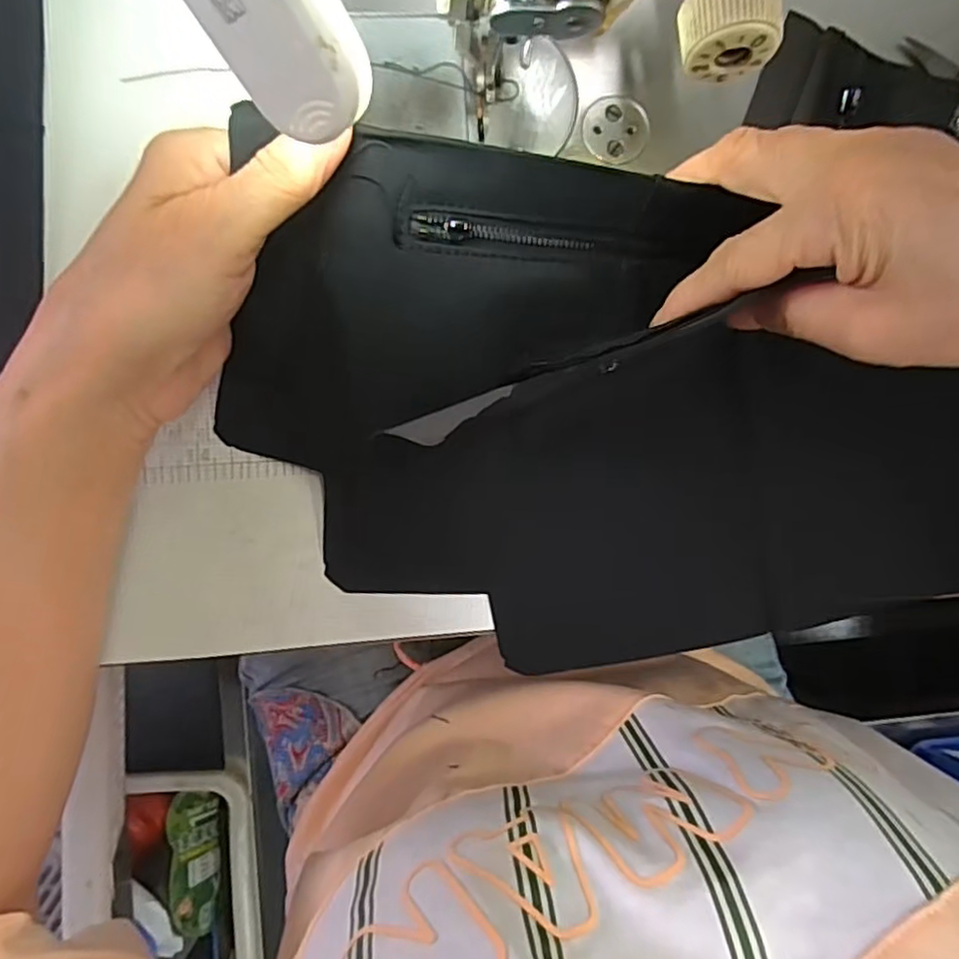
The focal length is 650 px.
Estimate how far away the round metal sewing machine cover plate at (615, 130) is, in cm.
25.9
